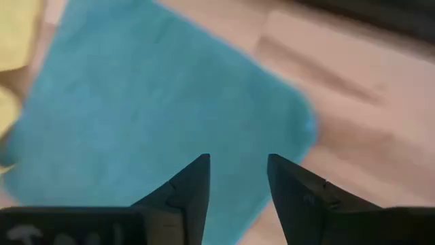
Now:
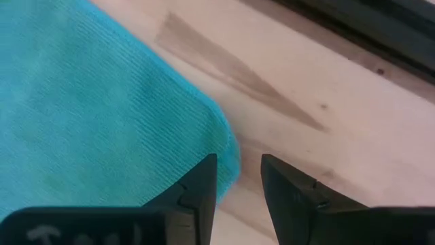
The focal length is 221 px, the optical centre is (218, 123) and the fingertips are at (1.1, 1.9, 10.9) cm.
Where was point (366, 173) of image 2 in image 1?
[422, 135]
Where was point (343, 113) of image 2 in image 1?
[395, 90]
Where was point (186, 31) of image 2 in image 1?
[276, 46]
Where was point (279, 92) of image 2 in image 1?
[343, 80]
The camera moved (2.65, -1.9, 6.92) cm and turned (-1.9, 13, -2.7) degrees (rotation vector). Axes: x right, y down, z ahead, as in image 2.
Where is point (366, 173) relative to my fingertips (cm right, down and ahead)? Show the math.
Same point in image 1: (422, 135)
Lens distortion: small
Without the rotation = (422, 135) rotated by (1.9, -13, 2.7) degrees = (343, 133)
Disparity in y = 133 - 173 = -40 px
Pixels from centre = 133 - 123 = 10 px
Depth = (focal length * move down - pixels from centre * move ahead) / disparity = (221 * (-1.9) - 10 * 6.92) / (-40) = (-419.9 - 69.2) / (-40) = -489.1 / (-40) = 12.2 cm
Right of the camera = (x - centre x) * depth / focal length = (366 - 218) * 12.2 / 221 = 8.2 cm
Down from the camera = (y - centre y) * depth / focal length = (173 - 123) * 12.2 / 221 = 2.8 cm
Offset = (right, down, depth) - fingertips = (8.2, 2.8, 12.2) - (1.1, 1.9, 10.9) = (7.1, 0.9, 1.3) cm
Would closing now pinch that exact spot? no
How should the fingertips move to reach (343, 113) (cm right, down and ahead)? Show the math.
Same point in image 1: (395, 90)
Lens distortion: small
Without the rotation = (395, 90) rotated by (1.9, -13, 2.7) degrees = (326, 94)
Disparity in y = 94 - 113 = -19 px
Pixels from centre = 94 - 123 = -29 px
Depth = (focal length * move down - pixels from centre * move ahead) / disparity = (221 * (-1.9) - (-29) * 6.92) / (-19) = (-419.9 - (-200.68)) / (-19) = -219.22 / (-19) = 11.5 cm
Right of the camera = (x - centre x) * depth / focal length = (343 - 218) * 11.5 / 221 = 6.5 cm
Down from the camera = (y - centre y) * depth / focal length = (113 - 123) * 11.5 / 221 = -0.5 cm
Offset = (right, down, depth) - fingertips = (6.5, -0.5, 11.5) - (1.1, 1.9, 10.9) = (5.4, -2.4, 0.6) cm
Would closing now pinch that exact spot? no
